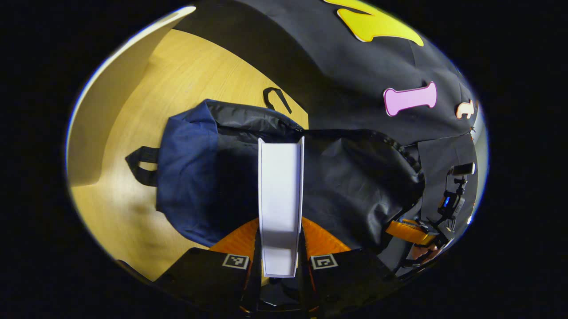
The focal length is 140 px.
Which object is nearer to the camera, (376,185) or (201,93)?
(376,185)

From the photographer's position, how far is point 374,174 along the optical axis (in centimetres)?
15.2

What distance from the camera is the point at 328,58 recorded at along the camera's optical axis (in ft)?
0.93

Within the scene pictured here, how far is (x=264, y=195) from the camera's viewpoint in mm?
114

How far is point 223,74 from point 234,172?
281 mm

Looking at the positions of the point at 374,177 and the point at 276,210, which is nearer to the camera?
the point at 276,210

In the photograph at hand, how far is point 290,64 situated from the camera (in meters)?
0.34

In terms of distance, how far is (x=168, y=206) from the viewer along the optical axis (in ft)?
0.51

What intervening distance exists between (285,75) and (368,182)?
44.8 centimetres

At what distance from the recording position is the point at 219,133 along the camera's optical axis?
0.24 m

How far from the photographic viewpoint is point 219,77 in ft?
0.87

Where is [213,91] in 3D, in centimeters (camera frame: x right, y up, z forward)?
(-15.5, 17.6, 25.5)

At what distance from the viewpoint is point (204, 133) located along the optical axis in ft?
0.70

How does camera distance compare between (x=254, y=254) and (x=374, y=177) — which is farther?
(x=374, y=177)

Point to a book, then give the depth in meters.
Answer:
[280, 195], 0.114 meters

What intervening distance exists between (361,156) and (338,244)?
0.12m

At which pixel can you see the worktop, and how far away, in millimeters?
(191, 75), 200 millimeters

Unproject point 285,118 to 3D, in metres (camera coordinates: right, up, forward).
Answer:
(0.004, 0.090, 0.260)

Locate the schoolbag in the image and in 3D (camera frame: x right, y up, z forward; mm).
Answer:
[195, 172], at (-146, -22, 203)

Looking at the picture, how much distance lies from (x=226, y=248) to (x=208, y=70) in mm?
379
